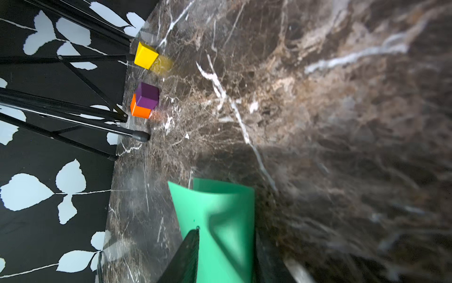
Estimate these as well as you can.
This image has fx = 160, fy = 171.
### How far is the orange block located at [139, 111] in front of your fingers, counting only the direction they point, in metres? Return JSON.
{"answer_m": 0.221}

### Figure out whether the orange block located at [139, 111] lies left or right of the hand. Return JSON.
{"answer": "left"}

